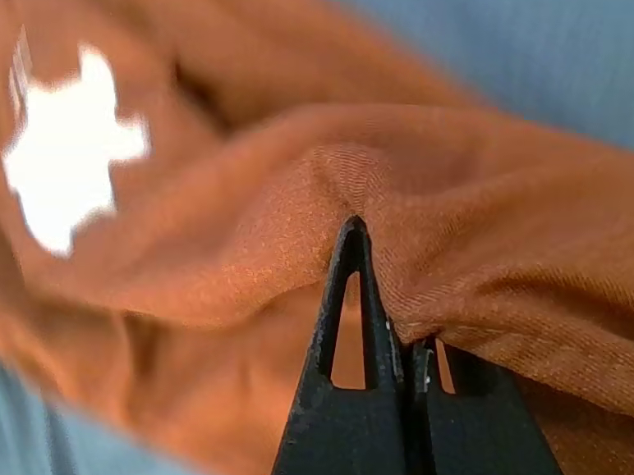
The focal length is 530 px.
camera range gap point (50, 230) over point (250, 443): 4.4cm
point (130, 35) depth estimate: 22.1cm
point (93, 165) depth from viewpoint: 23.8cm
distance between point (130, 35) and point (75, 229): 8.9cm
